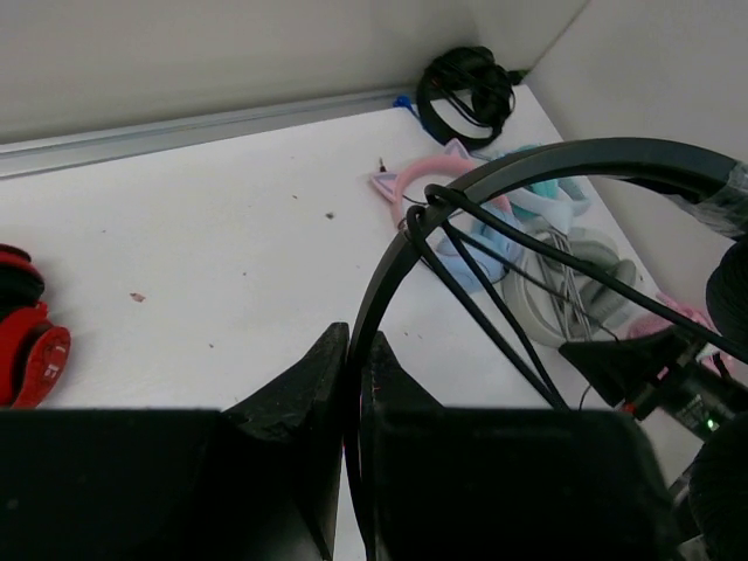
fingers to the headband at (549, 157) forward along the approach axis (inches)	0.2
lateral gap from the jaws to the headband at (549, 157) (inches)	1.8 right
